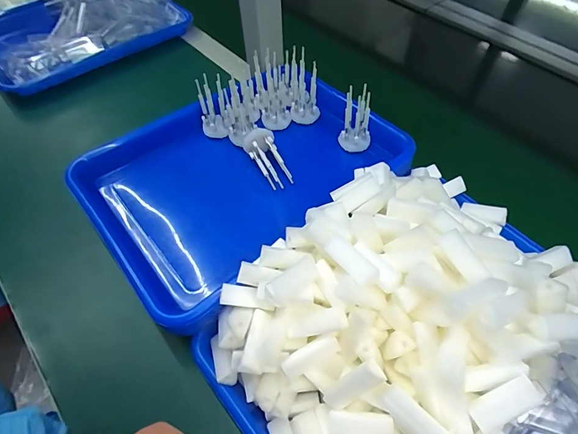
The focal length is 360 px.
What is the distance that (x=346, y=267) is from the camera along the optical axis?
271 millimetres

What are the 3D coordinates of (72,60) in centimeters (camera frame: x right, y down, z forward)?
(-34.9, -25.4, 60.2)

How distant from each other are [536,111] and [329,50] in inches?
32.40

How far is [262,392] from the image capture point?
27.5 centimetres

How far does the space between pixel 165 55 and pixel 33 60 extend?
20.7 centimetres

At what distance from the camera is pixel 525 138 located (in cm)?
134.3

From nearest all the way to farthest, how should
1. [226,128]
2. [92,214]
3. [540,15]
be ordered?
[92,214] → [226,128] → [540,15]

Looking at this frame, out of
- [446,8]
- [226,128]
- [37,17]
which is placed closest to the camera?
[226,128]

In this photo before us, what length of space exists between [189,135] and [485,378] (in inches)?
16.35

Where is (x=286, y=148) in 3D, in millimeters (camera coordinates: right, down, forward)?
(-2, -92, 485)

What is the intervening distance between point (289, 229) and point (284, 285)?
2.38 inches

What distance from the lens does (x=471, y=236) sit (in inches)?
11.08

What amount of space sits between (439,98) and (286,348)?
139.7 centimetres

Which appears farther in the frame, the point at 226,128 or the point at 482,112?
the point at 482,112

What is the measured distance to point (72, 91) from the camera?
60.1cm

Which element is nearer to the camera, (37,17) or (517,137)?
(37,17)

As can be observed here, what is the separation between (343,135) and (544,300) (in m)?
0.272

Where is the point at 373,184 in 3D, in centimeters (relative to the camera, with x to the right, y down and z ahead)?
(8.0, -3.1, 33.2)

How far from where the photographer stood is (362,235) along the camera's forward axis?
298mm

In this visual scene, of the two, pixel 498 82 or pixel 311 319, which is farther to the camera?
pixel 498 82

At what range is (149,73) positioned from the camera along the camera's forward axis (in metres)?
0.616

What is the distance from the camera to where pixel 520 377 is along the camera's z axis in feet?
0.784

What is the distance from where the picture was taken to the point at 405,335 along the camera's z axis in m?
0.267
